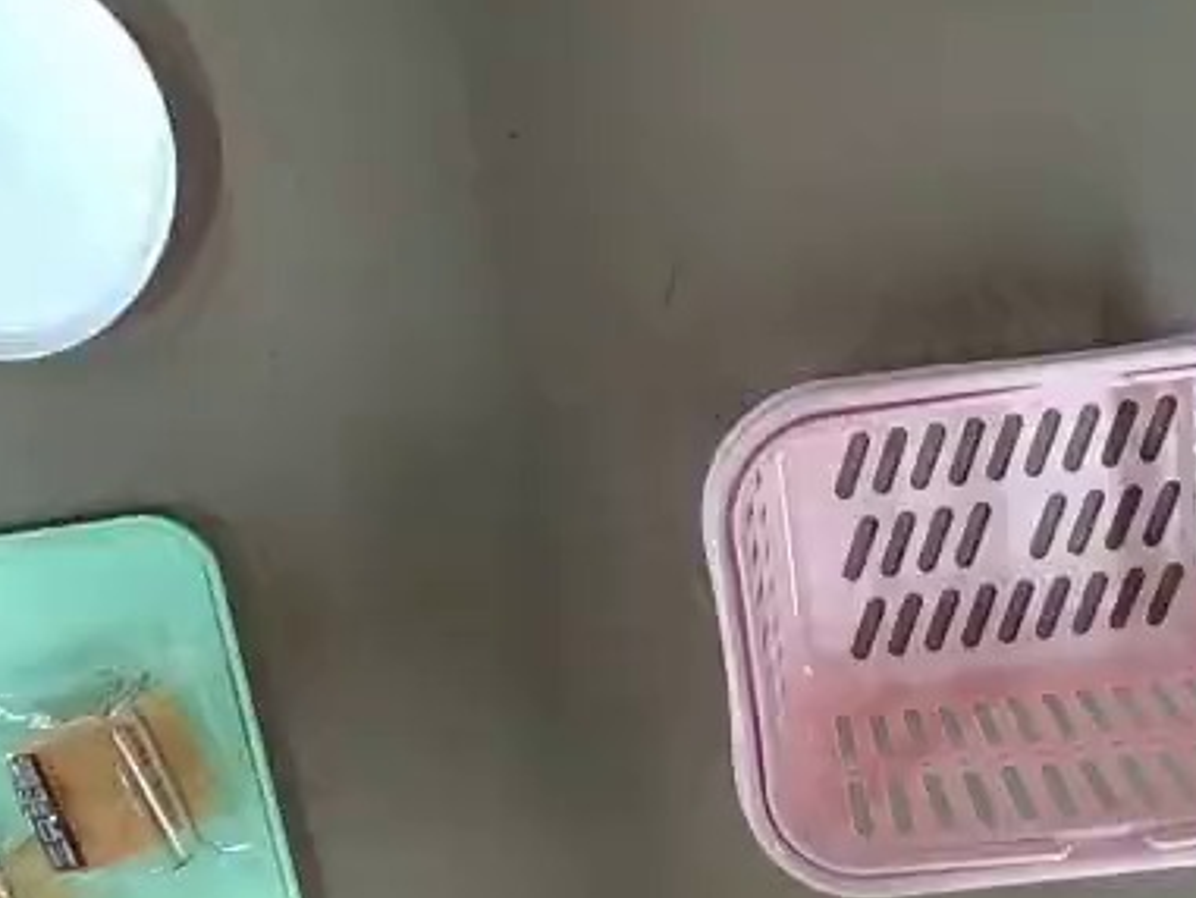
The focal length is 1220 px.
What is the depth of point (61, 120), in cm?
55.8
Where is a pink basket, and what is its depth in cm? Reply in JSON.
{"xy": [1100, 610], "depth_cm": 59.3}
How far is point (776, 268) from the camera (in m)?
0.564
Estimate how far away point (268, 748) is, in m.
0.632
